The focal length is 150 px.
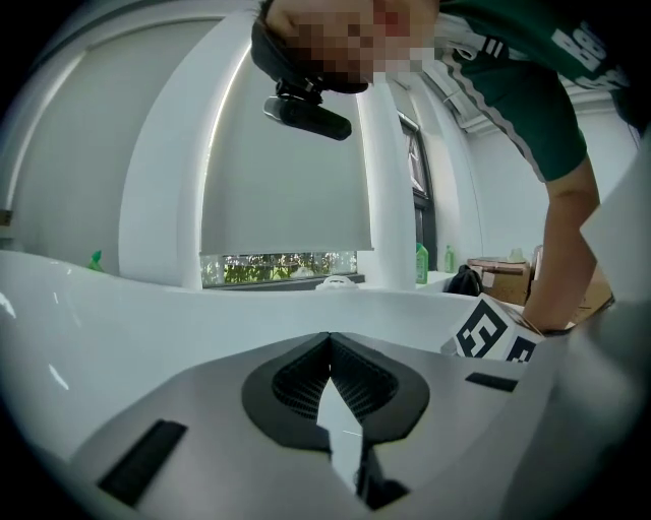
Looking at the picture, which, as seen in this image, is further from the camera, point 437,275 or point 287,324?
point 437,275

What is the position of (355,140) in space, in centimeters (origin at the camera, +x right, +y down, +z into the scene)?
(15.3, -64.7, 69.5)

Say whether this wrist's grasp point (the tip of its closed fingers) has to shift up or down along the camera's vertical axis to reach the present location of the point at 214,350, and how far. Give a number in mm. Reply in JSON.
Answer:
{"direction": "down", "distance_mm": 133}

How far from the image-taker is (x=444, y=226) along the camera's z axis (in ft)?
3.66

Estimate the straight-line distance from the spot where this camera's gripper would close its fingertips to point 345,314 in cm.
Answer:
25.0

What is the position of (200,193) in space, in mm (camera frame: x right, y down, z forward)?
(-432, -232, 415)

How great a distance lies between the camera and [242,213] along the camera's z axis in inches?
19.09

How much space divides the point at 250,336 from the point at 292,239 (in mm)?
374

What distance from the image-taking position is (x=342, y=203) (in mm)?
661

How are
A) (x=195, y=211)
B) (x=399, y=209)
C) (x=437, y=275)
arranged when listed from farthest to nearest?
(x=437, y=275) → (x=399, y=209) → (x=195, y=211)

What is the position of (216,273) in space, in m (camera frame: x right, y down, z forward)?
(-0.505, 0.059, 0.613)

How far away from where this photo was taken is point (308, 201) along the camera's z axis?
1.940ft

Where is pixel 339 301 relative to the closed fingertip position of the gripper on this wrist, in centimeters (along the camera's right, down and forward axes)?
(2.0, 3.9, 23.5)

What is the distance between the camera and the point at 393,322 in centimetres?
34.4

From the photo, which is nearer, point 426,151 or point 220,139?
point 220,139

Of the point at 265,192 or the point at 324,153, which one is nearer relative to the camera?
the point at 265,192

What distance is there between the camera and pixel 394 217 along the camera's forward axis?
64.4 cm

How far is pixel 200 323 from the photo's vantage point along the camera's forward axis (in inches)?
9.44

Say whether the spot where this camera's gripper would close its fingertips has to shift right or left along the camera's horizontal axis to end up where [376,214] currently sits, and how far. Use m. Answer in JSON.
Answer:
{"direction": "right", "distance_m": 0.236}

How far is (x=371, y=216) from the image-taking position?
0.74 metres

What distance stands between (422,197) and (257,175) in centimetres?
125.2

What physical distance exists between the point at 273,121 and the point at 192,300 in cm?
74.4

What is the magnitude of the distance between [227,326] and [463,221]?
1.57 m

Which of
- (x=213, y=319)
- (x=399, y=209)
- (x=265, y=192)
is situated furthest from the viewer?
(x=399, y=209)

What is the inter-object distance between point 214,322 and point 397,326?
40.6 cm

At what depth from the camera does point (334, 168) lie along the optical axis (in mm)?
644

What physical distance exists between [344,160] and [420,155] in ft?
3.44
